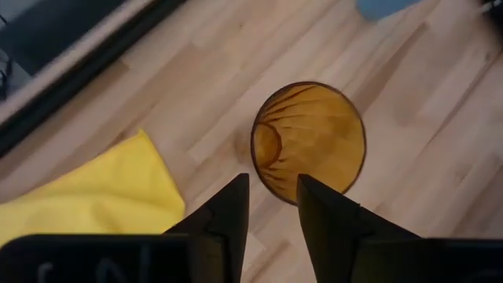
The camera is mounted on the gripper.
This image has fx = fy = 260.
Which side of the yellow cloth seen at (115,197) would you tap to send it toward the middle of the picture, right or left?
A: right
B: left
B
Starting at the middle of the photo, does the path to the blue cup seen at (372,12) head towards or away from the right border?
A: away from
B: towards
B
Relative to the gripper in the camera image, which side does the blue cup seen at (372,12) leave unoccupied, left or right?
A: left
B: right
A
